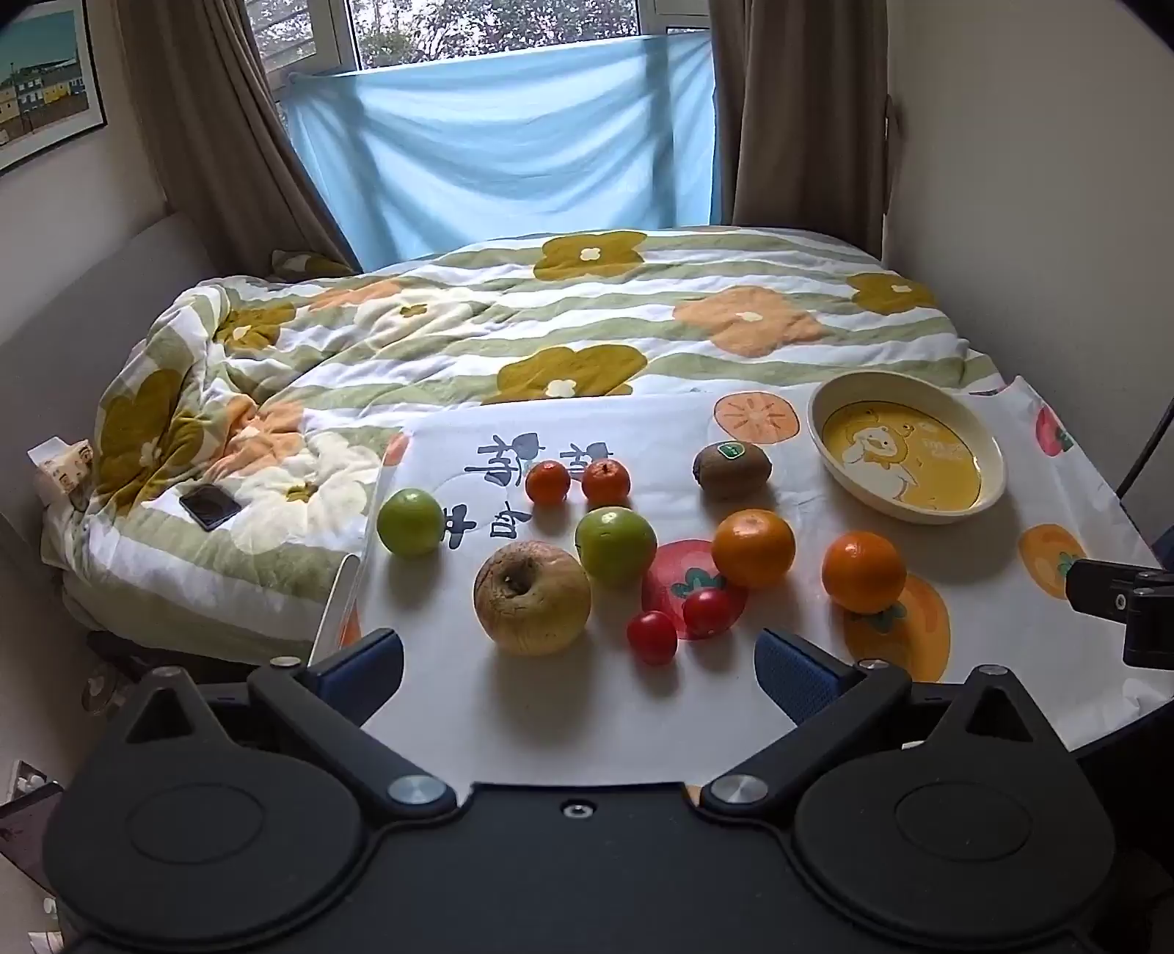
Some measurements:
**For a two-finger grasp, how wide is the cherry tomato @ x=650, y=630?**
Approximately 3.0 cm.

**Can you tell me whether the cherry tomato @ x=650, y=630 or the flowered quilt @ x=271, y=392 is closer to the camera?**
The cherry tomato.

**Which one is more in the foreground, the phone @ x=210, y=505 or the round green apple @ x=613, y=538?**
The round green apple.

